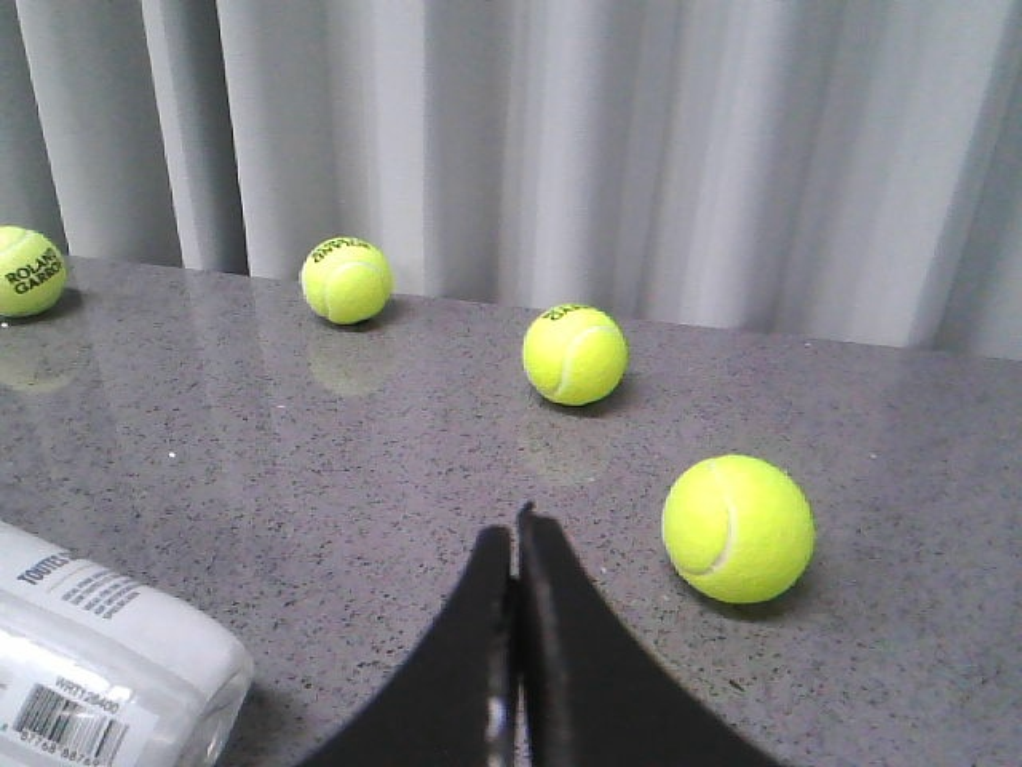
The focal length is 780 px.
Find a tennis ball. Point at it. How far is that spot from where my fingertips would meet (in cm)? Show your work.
Where the fingertips would meet: pixel (526, 581), depth ≈ 11.7 cm
Tennis ball: pixel (740, 534), depth ≈ 34.3 cm
Forward = object depth − fingertip depth = 34.3 − 11.7 = 22.6 cm
Right of the fingertips ≈ 9.9 cm
Down from the fingertips ≈ 4.2 cm
Total distance = √(forward² + right² + down²) = √(22.6² + 9.9² + 4.2²) = 25.0 cm
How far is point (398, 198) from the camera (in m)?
0.65
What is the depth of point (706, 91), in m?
0.59
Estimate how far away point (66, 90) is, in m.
0.66
